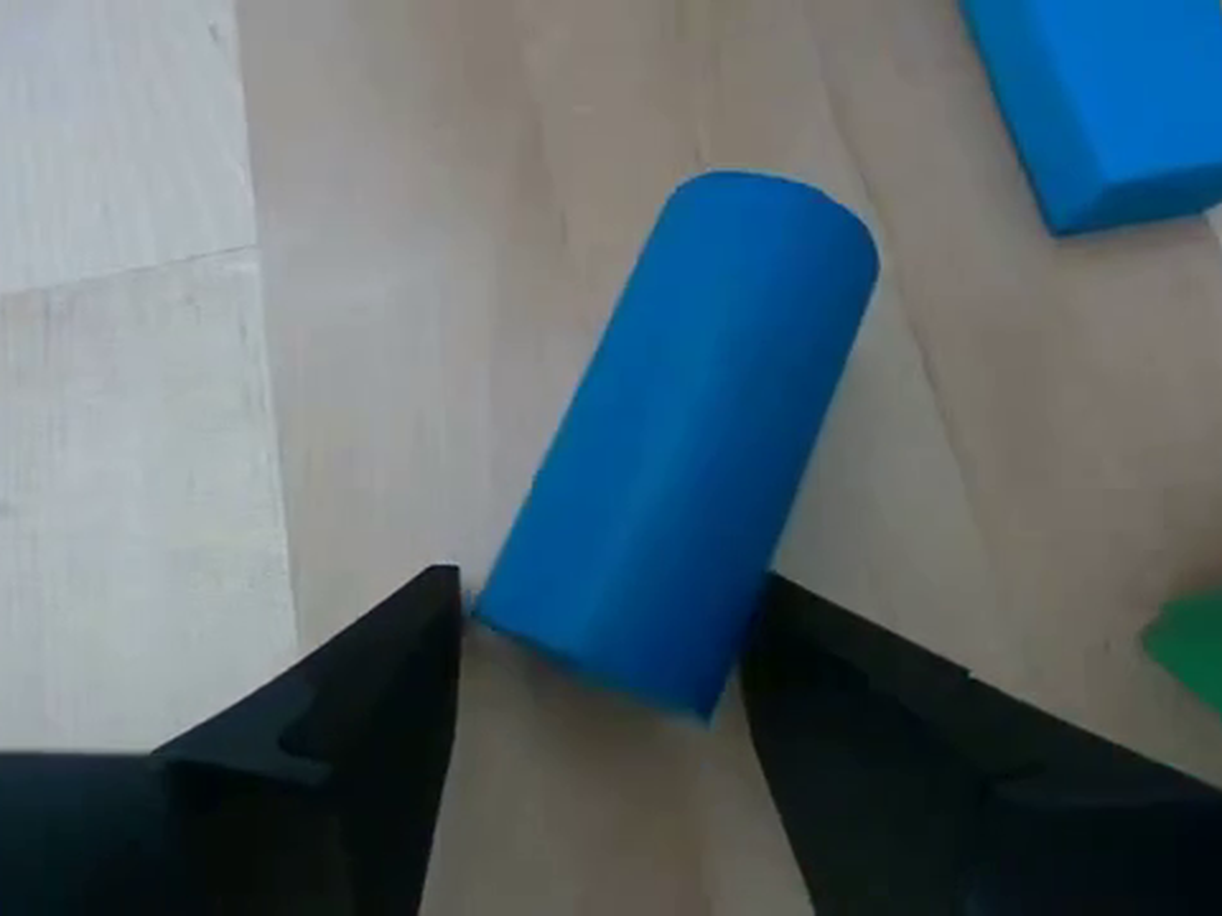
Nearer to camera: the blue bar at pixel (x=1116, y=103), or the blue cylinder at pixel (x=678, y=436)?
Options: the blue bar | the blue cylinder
the blue cylinder
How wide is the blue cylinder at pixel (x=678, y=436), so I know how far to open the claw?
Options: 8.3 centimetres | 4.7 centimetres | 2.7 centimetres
2.7 centimetres
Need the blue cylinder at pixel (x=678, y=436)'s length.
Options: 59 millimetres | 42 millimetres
59 millimetres
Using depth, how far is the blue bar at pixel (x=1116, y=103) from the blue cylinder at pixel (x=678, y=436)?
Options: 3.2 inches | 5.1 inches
3.2 inches
